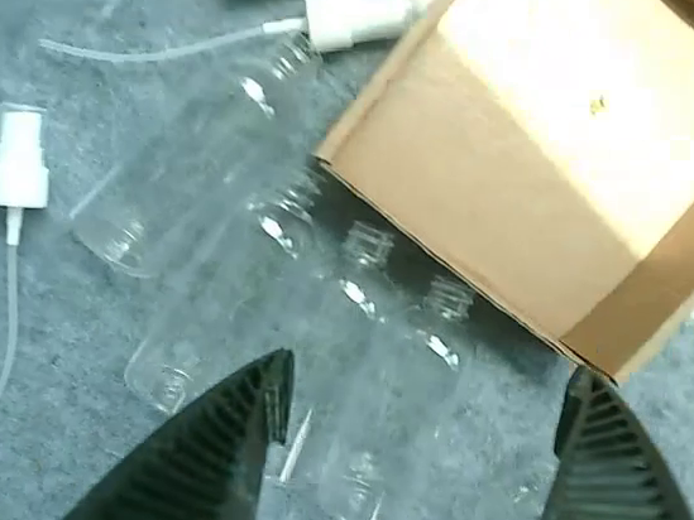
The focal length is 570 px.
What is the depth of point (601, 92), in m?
0.24
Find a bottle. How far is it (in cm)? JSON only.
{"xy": [220, 153], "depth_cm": 24.1}
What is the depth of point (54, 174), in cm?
24.1
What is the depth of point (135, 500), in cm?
8.2
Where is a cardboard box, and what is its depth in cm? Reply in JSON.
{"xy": [541, 134], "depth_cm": 24.3}
